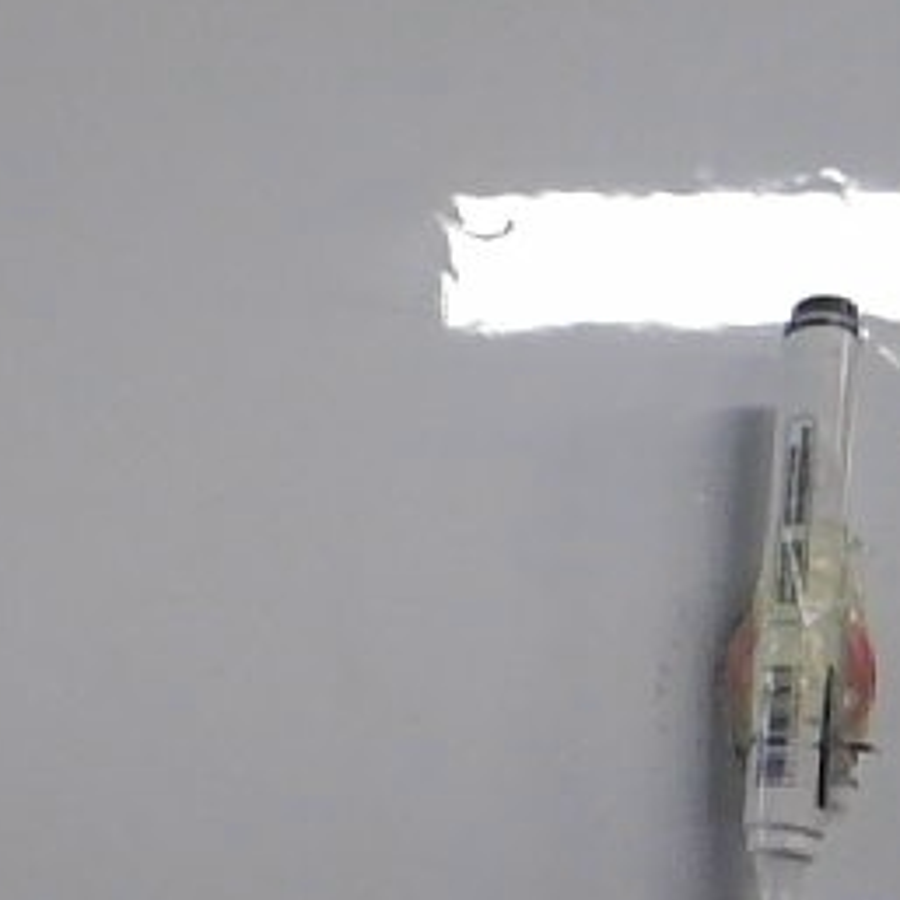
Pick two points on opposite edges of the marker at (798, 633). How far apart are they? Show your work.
Real size ~ 2.6 cm
Edges: (737, 633), (866, 633)
Size in pixels = 866 - 737 = 129 px
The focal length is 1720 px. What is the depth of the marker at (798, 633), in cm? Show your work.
Depth = focal length * real size / size in pixels = 1720 * 2.6 / 129 = 34.7 cm
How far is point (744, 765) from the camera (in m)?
0.349
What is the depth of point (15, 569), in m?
0.359
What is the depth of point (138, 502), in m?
0.365
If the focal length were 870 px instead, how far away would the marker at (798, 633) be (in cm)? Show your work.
Depth = focal length * real size / size in pixels = 870 * 2.6 / 129 = 17.5 cm
